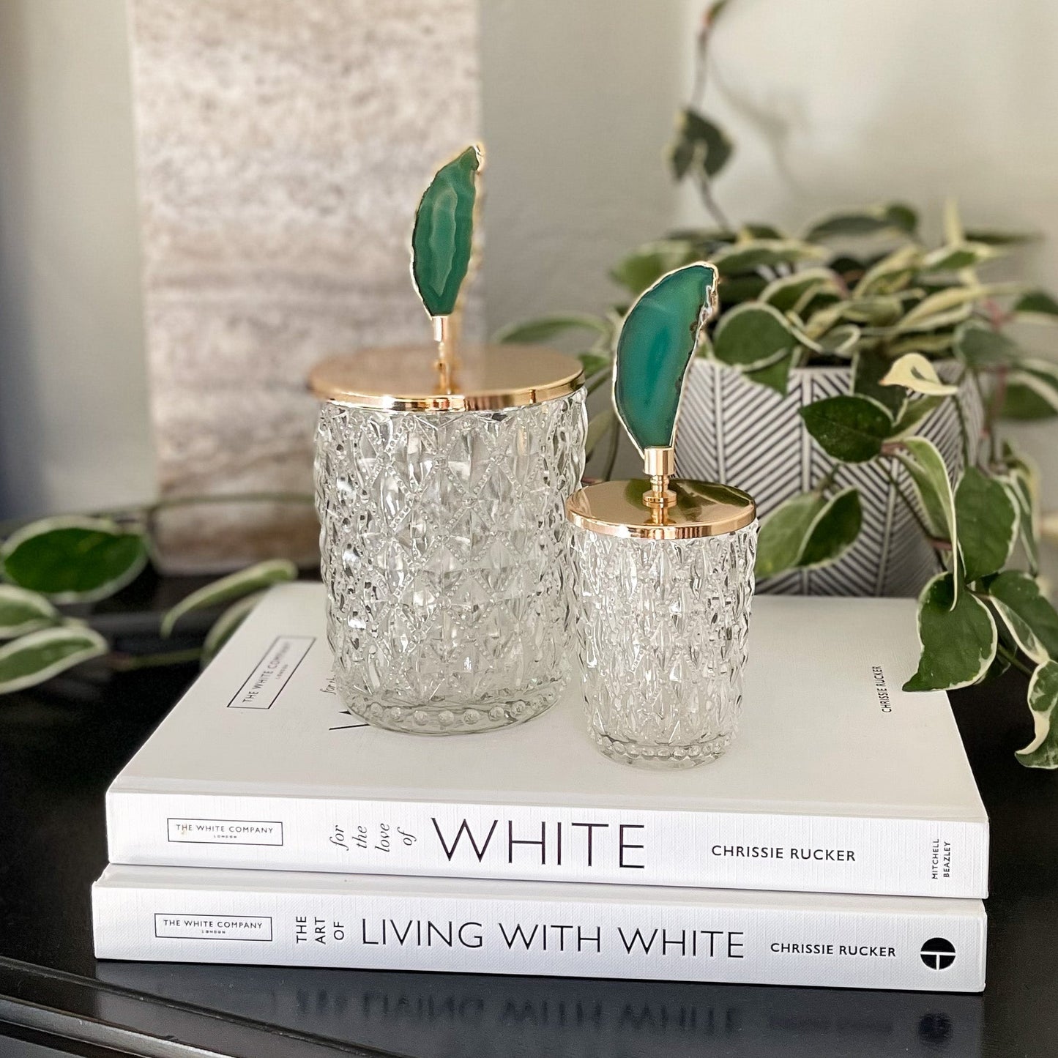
> What is the distance between the camera and the chevron pattern pot (inches)? A rough figure will do. Tell me briefly.
Maybe 29 inches.
> How far back from the lens is the stacked white book at pixel x=556, y=825 (inches)? A rough figure will do. Tell me briefly.
Approximately 22 inches.
> How far is the glass jar with gold lid at pixel x=449, y=508 from me, looking through this camera (inches)? A rough figure will do. Tell me briefly.
24 inches or so.
> What's the difference between how far point x=900, y=103 is and how far the green agate slice at pixel x=660, y=352 is from the camera (inches)? A rough figure will do. Tell me briefly.
The gap is 13 inches.
> Estimate depth: the gold lid at pixel x=449, y=383. I need it in inches. A rough figure will do. Tell me briefly.
About 24 inches.
> So how far away from us is the white hardcover book at pixel x=537, y=929 in this picture (inches)? A rough figure will do. Tell me briefly.
Estimated at 22 inches.
